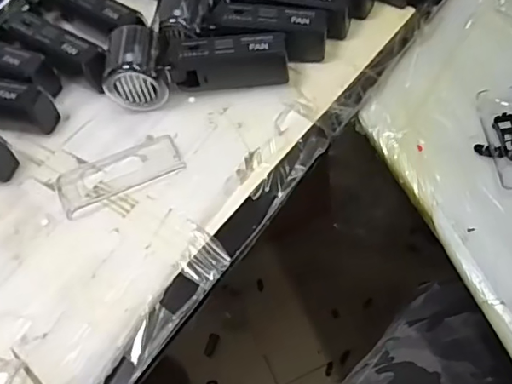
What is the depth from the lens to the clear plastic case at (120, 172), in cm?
45.2
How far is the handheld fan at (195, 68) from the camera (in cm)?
47.9
